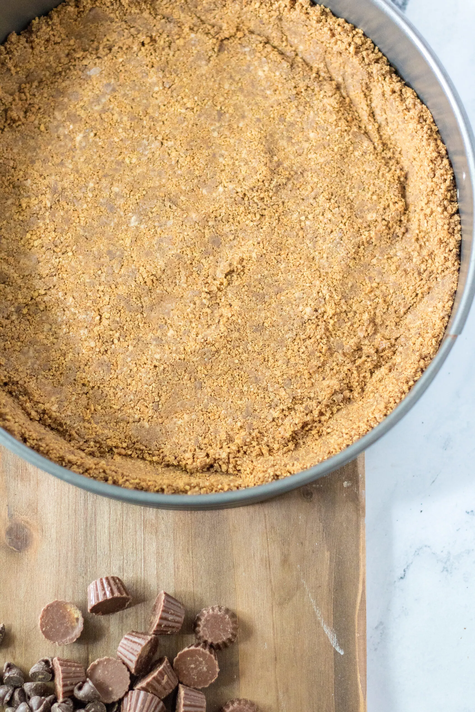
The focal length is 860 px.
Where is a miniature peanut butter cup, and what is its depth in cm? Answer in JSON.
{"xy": [196, 665], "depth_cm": 40.6}
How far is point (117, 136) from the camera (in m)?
0.409
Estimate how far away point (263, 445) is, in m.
0.395
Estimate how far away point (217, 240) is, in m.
0.403
